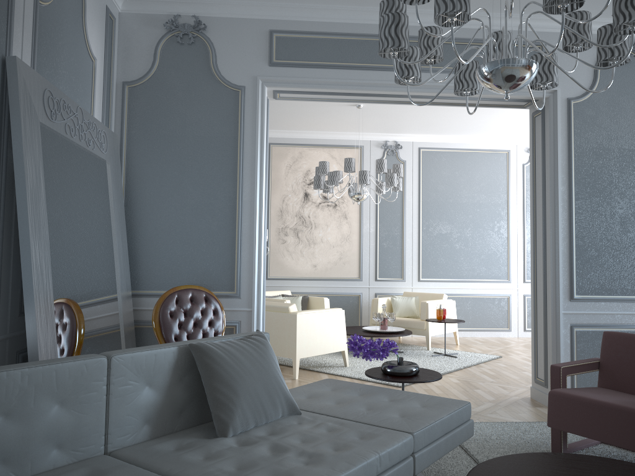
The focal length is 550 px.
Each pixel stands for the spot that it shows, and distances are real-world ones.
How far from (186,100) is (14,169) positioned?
1.72m

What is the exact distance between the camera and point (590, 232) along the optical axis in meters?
3.88

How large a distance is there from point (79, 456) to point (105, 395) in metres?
0.19

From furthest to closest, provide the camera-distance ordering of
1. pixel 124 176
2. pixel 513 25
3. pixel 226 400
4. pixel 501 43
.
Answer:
pixel 513 25 → pixel 124 176 → pixel 501 43 → pixel 226 400

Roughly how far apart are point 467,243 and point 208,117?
15.8 ft

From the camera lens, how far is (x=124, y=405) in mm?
1825

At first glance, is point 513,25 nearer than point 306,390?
No

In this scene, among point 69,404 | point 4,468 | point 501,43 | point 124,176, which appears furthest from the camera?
point 124,176

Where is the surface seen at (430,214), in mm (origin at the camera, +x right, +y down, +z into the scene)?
(1540, -195, 7522)

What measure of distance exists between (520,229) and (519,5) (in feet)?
14.5

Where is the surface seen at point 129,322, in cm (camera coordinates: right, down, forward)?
(-117, 59, 343)

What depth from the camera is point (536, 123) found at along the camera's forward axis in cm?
411

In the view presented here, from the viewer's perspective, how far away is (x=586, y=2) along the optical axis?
3.68 meters

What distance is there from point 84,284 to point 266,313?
7.71ft

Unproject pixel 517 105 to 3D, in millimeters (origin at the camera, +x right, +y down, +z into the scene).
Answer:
(1504, -924, 4135)

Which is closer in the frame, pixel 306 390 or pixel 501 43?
pixel 501 43

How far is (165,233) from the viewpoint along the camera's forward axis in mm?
3669

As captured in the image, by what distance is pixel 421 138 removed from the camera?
7563mm

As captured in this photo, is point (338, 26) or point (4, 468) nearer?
point (4, 468)

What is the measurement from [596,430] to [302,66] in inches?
110

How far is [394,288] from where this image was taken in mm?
7423

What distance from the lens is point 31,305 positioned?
2.13 meters

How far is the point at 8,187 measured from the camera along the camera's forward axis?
2255mm
